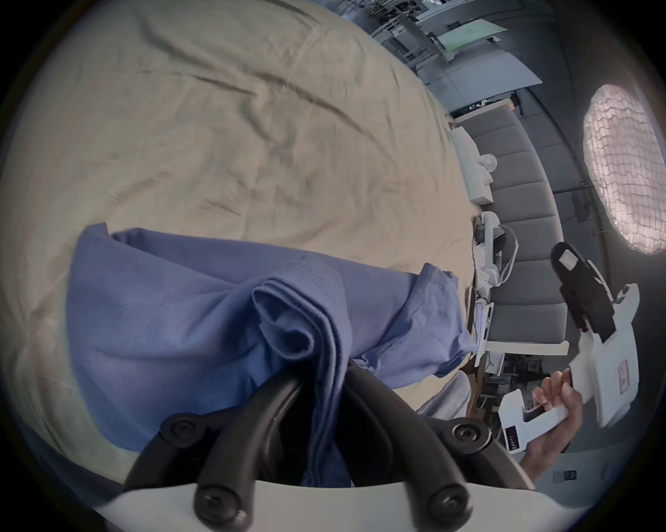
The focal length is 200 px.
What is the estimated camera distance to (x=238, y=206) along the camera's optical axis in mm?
127

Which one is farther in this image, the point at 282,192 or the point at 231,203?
the point at 282,192

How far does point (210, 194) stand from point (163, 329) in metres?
0.093

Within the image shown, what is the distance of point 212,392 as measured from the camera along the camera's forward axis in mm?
95

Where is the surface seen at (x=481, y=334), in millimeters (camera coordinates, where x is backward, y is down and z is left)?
(-530, 236, -515)

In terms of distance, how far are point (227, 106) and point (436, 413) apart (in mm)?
550

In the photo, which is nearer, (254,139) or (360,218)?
(254,139)

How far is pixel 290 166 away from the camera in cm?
15.5

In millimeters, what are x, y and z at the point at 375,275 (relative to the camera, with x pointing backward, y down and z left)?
(-192, 9, -42)

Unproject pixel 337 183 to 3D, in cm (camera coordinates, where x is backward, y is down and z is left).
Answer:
(-18.6, -8.3, -0.5)

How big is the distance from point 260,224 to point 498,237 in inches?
30.05

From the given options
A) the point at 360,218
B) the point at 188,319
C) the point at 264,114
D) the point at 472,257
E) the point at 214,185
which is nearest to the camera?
the point at 188,319

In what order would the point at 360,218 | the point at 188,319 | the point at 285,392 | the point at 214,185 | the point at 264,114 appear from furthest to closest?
1. the point at 360,218
2. the point at 264,114
3. the point at 214,185
4. the point at 188,319
5. the point at 285,392

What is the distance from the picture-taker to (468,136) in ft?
1.751

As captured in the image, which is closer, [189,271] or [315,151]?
[189,271]

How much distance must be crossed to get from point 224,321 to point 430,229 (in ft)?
1.061

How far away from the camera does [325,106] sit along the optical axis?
18.7 cm

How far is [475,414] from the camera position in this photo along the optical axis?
1.189m

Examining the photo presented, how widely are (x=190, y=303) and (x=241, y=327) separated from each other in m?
0.036

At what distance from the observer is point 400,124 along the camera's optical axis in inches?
11.85

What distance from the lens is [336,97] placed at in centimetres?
20.2

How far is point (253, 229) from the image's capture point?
0.133 metres

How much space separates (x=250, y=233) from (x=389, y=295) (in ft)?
0.467
